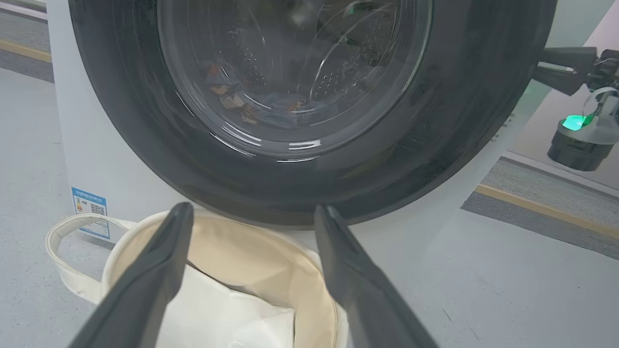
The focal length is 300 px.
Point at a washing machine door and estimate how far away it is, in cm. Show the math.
Pixel: (464, 105)
Edge pixels: (97, 95), (520, 95)
Size in pixels = 520 - 97 = 423 px
True size: about 46.2 cm
Depth = focal length * true size / size in pixels = 300 * 46.2 / 423 = 32.8 cm
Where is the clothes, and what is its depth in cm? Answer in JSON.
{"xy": [240, 95], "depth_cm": 47.1}
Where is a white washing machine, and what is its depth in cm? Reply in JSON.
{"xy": [73, 118], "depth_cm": 45.1}
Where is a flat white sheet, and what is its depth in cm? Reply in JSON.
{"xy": [234, 335], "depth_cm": 46.5}
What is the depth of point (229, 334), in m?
0.466
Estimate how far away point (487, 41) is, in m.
0.269
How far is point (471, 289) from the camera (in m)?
0.756
